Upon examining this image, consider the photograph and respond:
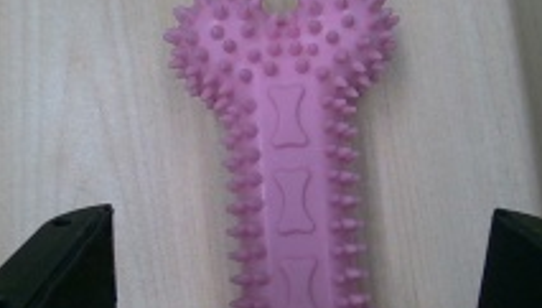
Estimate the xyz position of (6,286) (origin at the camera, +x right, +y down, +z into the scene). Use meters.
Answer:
(-0.034, 0.017, 0.069)

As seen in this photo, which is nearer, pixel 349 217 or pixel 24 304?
pixel 24 304

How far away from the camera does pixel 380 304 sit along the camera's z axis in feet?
0.499

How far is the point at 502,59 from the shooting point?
164mm

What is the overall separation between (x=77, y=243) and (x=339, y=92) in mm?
80

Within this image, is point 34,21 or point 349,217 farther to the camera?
point 34,21

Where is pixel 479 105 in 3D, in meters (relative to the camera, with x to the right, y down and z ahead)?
(0.059, -0.013, 0.162)

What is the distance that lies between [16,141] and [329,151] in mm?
97

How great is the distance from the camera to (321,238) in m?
0.129

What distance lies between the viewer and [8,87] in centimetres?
16.8

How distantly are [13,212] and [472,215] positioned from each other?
13.3 cm

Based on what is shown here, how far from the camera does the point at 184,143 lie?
163mm

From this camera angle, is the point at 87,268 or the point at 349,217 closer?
the point at 87,268

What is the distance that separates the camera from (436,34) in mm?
167

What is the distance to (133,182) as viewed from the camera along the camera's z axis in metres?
0.161

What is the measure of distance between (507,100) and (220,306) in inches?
3.96

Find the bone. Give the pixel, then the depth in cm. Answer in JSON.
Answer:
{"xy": [291, 199], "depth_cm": 13.1}

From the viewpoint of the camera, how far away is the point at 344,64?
140 millimetres
